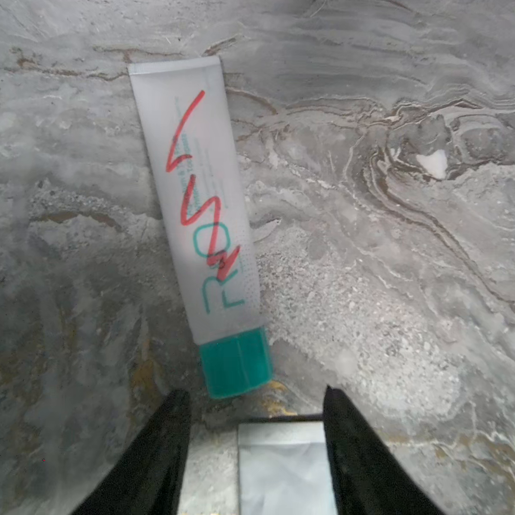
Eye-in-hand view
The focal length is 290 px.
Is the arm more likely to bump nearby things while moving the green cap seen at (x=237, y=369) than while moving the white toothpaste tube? no
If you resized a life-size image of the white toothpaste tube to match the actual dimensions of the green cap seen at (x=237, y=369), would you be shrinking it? yes
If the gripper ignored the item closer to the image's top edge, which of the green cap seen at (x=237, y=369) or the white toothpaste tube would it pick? the green cap
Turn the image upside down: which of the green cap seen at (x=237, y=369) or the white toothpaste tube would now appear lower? the white toothpaste tube
